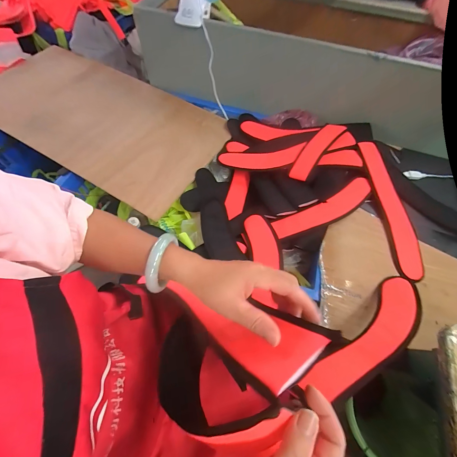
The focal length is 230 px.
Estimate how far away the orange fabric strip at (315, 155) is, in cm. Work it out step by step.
Opposite edges: (336, 125), (293, 178)
True size ~ 21.8 cm
Apparent size = sqrt((336 - 293)**2 + (178 - 125)**2) = 68 px
Distance from the camera = focal length * true size / apparent size = 230 * 21.8 / 68 = 73.7 cm
